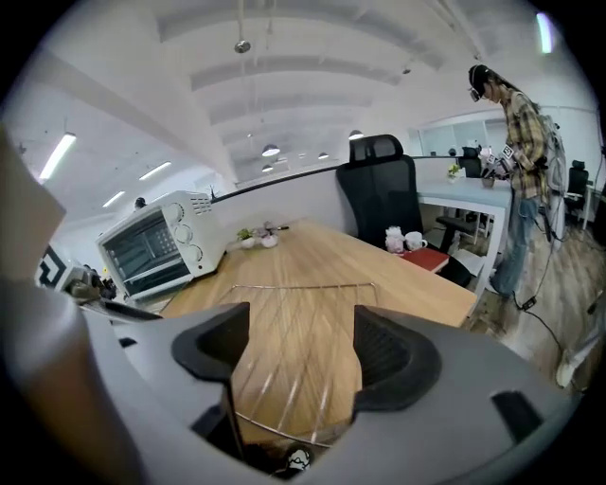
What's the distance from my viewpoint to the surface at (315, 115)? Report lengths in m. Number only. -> 3.977
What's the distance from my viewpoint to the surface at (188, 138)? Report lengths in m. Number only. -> 1.695
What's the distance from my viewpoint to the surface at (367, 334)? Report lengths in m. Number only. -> 0.061
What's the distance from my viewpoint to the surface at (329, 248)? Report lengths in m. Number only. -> 0.388
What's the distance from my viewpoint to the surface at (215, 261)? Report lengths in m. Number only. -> 0.411
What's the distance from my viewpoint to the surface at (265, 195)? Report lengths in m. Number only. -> 0.755
